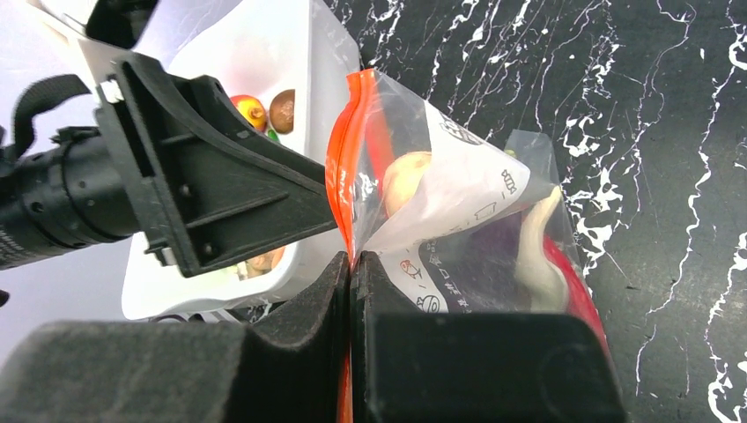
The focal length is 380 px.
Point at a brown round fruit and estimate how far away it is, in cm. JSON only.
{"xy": [284, 101], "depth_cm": 59.8}
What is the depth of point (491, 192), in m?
0.149
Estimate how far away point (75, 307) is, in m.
0.615
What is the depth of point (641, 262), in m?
0.297
